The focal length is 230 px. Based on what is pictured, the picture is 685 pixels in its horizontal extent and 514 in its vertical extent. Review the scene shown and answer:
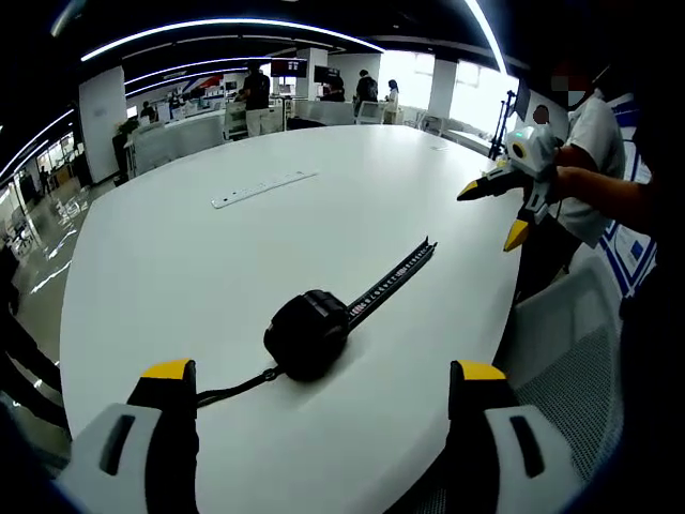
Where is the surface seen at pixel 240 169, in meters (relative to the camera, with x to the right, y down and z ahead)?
(-0.297, -0.284, 0.631)

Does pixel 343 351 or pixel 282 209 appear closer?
pixel 343 351

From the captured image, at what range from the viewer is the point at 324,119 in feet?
6.25

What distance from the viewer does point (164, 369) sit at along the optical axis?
0.237 ft

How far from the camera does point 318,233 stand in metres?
0.41

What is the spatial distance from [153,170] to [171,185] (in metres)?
0.33

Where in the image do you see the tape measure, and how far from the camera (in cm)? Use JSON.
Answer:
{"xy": [308, 333], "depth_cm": 18.3}

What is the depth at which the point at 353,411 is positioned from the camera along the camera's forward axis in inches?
7.68

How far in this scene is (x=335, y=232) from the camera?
0.41m

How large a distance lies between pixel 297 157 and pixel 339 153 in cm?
17.2

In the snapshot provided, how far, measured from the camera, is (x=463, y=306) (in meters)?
0.30

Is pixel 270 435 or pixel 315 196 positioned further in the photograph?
pixel 315 196

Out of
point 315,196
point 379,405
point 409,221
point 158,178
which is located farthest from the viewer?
point 158,178

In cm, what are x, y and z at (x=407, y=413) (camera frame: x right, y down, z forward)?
(7.9, 16.6, 19.2)

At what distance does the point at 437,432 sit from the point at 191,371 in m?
0.24

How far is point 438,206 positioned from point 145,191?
3.037 ft

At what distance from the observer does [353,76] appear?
4.97 metres

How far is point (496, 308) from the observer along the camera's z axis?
0.30 m
